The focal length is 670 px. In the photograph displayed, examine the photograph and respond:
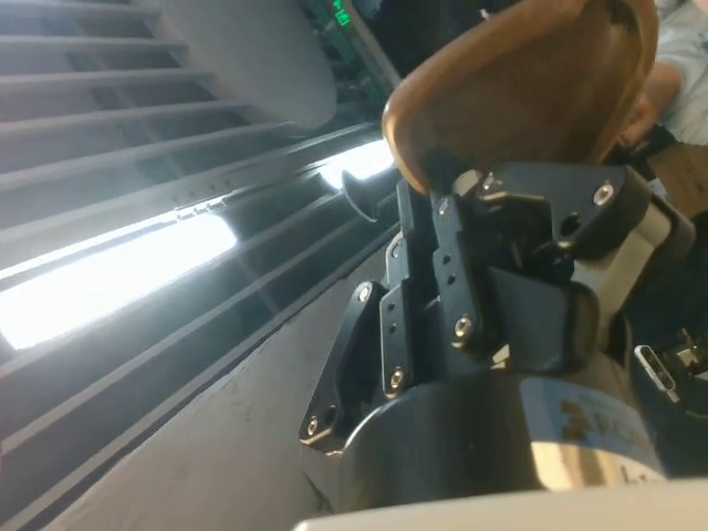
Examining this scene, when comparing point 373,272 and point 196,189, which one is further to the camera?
point 373,272

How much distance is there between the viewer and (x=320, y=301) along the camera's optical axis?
2810mm

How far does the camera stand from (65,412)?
5.895 feet

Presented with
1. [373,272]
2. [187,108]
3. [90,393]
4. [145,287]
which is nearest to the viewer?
[90,393]

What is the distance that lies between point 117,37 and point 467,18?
167.2 centimetres

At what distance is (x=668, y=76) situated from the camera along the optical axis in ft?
5.72

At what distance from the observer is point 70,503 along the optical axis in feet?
5.54

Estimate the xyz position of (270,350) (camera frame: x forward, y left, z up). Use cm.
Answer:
(244.5, 31.5, -26.5)

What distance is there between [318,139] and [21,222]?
1.77 m

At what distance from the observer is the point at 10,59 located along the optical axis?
2460 mm

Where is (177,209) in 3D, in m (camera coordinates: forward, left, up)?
(2.398, 0.638, 0.241)

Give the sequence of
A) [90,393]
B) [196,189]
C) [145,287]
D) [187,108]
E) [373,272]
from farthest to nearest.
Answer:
[373,272], [187,108], [196,189], [145,287], [90,393]

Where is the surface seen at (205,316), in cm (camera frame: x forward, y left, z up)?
(231.7, 52.2, -13.7)

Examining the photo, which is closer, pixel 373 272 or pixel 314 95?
pixel 373 272

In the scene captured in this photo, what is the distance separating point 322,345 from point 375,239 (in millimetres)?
924

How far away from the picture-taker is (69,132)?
245.5 centimetres

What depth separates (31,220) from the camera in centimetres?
212.7

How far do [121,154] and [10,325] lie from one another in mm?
880

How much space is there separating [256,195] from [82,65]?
85.2 centimetres

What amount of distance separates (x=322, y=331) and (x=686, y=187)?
1.67 meters

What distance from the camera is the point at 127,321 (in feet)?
6.96

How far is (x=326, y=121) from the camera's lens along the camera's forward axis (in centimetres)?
375.8

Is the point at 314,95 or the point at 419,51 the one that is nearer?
the point at 314,95
